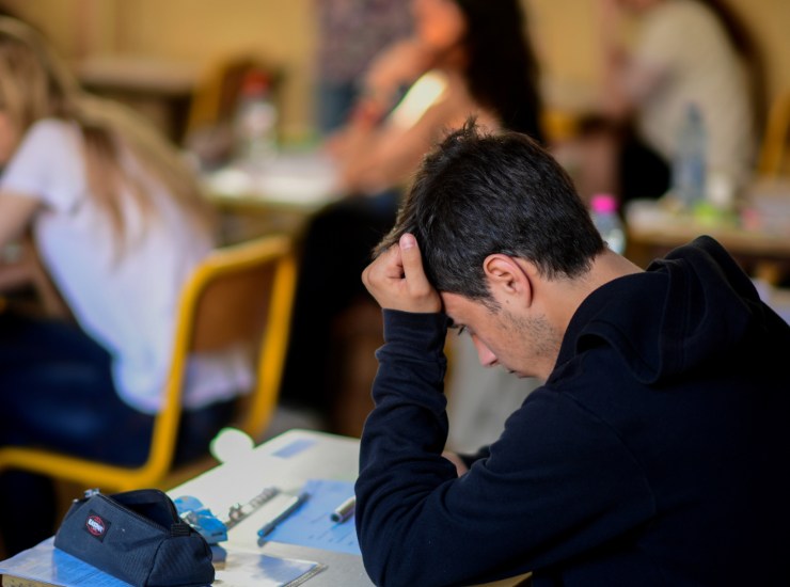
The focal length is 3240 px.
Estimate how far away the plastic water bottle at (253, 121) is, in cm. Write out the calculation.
Edges: (255, 69), (255, 160)
Physical span across the view ~ 22.0 cm
Span in pixels = 160 - 69 = 91 px
Distance = focal length * physical span / span in pixels = 3240 * 22.0 / 91 = 783.3 cm
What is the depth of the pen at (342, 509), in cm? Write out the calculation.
Edges: (330, 519), (355, 499)
Physical span across the view ~ 3.5 cm
Span in pixels = sqrt((355 - 330)**2 + (519 - 499)**2) = 32 px
Distance = focal length * physical span / span in pixels = 3240 * 3.5 / 32 = 354.4 cm
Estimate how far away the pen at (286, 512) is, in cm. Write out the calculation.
Edges: (257, 537), (308, 493)
Physical span across the view ~ 7.4 cm
Span in pixels = sqrt((308 - 257)**2 + (537 - 493)**2) = 67 px
Distance = focal length * physical span / span in pixels = 3240 * 7.4 / 67 = 357.9 cm
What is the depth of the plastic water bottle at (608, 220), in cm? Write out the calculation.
Edges: (600, 193), (617, 253)
Physical span across the view ~ 9.2 cm
Span in pixels = sqrt((617 - 600)**2 + (253 - 193)**2) = 62 px
Distance = focal length * physical span / span in pixels = 3240 * 9.2 / 62 = 480.8 cm
